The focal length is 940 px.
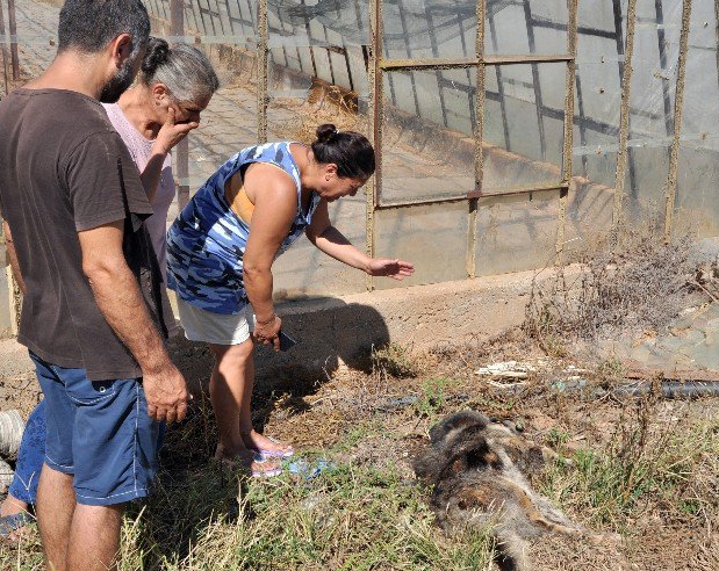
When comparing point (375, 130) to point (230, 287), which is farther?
point (375, 130)

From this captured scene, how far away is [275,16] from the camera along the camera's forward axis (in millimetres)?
5109

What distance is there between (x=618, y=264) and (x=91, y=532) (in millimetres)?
4385

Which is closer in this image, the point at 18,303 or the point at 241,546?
the point at 241,546

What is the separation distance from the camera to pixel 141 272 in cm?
302

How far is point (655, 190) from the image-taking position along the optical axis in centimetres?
661

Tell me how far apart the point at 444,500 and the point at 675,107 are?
3.74 meters

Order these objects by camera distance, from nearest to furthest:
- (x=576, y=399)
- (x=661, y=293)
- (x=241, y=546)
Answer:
1. (x=241, y=546)
2. (x=576, y=399)
3. (x=661, y=293)

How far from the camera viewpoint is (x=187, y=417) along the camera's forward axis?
4939 millimetres

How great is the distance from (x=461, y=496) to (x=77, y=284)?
197cm

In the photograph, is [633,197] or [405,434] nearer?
[405,434]

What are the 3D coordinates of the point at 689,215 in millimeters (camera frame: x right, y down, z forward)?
(2394, -510, 6787)

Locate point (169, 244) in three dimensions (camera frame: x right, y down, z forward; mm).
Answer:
(-881, -191, 4351)

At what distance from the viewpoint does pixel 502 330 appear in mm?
6055

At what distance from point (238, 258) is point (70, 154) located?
157cm

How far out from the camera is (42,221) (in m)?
2.83

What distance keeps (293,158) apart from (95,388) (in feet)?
5.08

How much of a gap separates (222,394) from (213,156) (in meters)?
1.44

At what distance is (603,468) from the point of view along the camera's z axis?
167 inches

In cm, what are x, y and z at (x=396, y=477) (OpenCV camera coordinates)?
(17, 89, 435)

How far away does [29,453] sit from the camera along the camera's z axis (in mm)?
3944

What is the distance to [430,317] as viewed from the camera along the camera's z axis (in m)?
5.83

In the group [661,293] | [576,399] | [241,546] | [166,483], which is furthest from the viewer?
[661,293]
